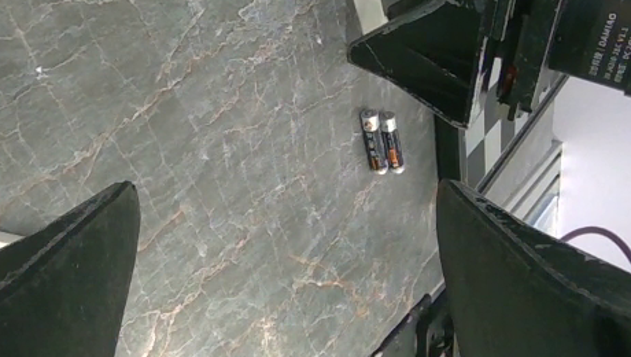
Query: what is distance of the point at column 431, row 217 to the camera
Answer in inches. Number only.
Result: 18.1
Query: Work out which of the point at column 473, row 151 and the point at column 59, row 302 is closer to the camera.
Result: point at column 59, row 302
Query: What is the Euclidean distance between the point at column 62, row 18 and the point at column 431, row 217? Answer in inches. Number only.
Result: 13.1
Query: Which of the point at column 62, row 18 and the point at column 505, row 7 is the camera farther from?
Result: point at column 505, row 7
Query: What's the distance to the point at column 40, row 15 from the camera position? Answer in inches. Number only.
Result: 7.0
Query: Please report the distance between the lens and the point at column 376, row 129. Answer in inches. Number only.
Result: 13.6
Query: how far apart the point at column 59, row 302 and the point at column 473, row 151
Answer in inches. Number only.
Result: 15.3
